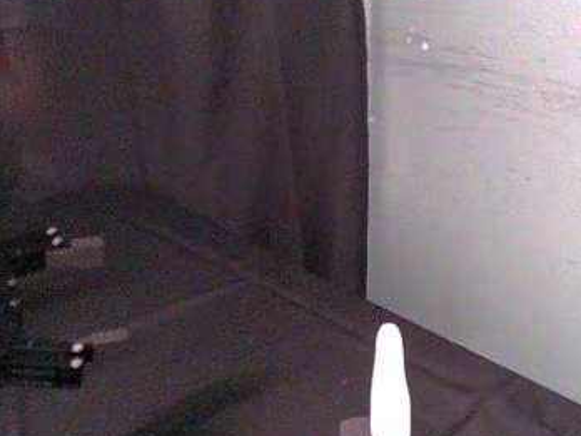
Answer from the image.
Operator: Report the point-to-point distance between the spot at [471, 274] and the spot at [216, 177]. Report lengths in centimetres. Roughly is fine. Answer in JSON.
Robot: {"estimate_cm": 37}
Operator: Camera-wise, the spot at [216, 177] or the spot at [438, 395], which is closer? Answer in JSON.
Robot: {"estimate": "spot at [438, 395]"}
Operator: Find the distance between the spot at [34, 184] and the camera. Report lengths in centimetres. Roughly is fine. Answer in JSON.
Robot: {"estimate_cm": 77}
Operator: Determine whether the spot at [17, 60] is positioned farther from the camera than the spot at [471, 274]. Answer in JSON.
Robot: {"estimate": false}
